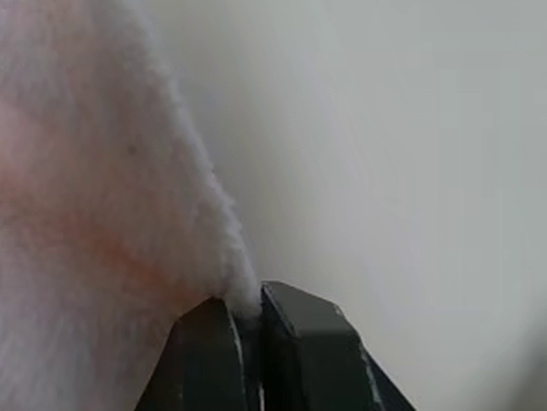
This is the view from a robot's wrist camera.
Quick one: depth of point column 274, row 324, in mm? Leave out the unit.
82

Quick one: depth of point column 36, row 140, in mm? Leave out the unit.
89

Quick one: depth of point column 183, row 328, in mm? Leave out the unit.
80

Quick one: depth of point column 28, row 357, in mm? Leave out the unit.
85

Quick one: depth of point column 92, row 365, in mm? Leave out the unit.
88

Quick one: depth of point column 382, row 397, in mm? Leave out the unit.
72

